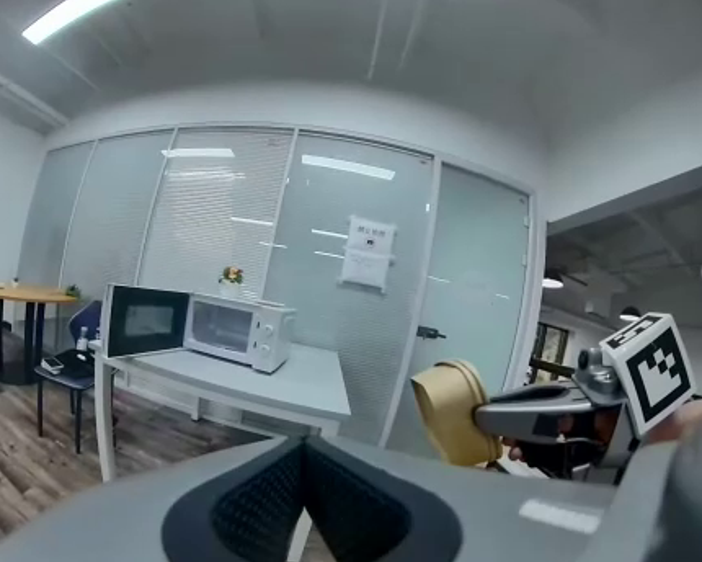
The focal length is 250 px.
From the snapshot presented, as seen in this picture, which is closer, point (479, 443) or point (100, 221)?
point (479, 443)

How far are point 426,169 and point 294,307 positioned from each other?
4.920 ft

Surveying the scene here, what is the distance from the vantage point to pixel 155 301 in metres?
0.71

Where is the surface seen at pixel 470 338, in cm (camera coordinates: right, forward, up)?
(94.4, 183.9, -42.6)

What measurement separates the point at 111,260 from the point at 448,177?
9.558 feet

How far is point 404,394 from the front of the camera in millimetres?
1718

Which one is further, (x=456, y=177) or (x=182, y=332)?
(x=456, y=177)

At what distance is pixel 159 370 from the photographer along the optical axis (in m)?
0.62

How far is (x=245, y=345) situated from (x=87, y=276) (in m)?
2.05

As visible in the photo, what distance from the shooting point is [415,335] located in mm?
1765

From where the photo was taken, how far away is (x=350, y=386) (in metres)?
1.68

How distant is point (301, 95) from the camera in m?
1.91

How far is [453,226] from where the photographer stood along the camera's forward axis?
6.270ft

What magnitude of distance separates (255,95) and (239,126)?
14.82 inches

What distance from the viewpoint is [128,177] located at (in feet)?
5.38

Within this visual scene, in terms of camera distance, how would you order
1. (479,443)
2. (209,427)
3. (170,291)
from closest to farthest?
1. (479,443)
2. (170,291)
3. (209,427)

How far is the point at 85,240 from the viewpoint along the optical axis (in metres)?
1.51

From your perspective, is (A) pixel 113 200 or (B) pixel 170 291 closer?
(B) pixel 170 291

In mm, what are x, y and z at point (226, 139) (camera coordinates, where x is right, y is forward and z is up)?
(-985, 1789, 1221)

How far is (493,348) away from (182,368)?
6.931ft

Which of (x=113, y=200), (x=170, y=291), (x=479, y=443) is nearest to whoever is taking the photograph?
(x=479, y=443)

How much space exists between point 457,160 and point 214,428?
284.8cm

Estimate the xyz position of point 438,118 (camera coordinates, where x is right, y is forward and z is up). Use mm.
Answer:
(802, 2029, 1439)
